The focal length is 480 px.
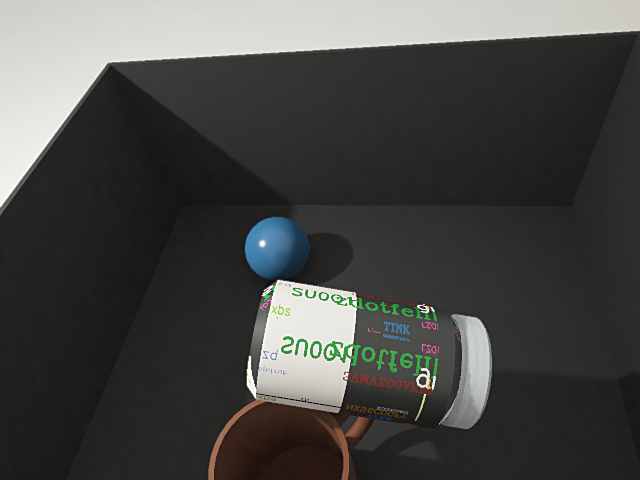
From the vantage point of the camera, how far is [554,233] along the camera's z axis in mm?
429

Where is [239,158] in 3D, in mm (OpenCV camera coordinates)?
(-77, -78, 456)

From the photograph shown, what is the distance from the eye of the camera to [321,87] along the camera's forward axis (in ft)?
1.257

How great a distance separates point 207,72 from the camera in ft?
1.268

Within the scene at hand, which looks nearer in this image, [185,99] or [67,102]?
[185,99]

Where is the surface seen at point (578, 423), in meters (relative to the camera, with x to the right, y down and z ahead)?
(0.177, 0.125, 0.327)

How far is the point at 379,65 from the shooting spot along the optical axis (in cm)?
36.2

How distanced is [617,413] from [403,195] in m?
0.245

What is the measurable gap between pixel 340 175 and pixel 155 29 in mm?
551

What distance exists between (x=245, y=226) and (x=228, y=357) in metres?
0.144

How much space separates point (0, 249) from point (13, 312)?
0.041 m

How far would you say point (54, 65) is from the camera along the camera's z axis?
0.779 m

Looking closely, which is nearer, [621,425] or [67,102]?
[621,425]

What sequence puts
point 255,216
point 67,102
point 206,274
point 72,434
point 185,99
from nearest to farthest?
1. point 72,434
2. point 185,99
3. point 206,274
4. point 255,216
5. point 67,102

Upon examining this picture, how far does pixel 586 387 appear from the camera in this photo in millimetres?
341

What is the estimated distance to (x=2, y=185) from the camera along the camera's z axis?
1.944 feet

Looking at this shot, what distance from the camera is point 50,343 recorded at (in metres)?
0.333
